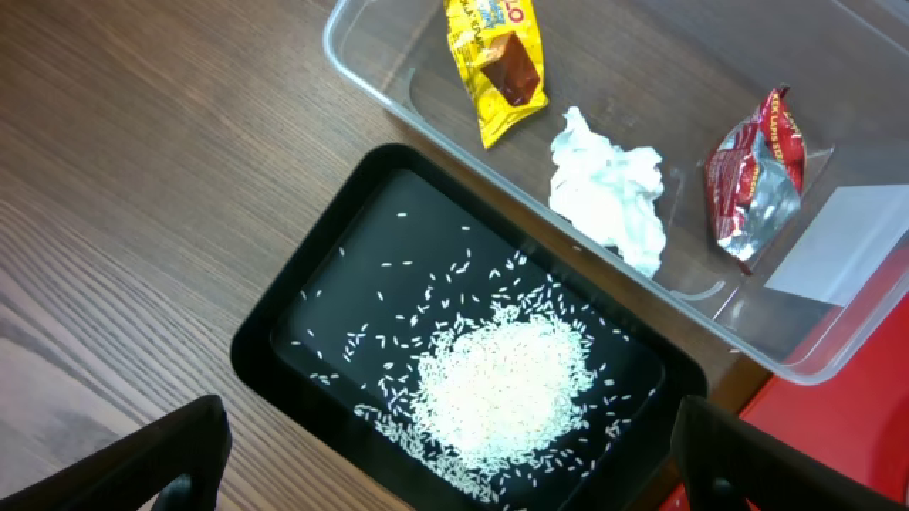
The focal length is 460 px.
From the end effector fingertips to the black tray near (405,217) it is 245 mm.
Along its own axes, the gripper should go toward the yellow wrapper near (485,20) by 17 mm to the right and 78 mm up.
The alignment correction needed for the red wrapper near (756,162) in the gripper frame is 182 mm to the right and 1 mm up.
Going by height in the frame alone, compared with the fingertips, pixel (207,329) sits higher.
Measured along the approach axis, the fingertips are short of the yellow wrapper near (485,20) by 234 mm.
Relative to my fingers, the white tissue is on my right.
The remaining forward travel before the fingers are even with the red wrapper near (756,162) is 204 mm.
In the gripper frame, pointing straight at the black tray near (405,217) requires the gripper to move down.
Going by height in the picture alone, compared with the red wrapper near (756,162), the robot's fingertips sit lower.
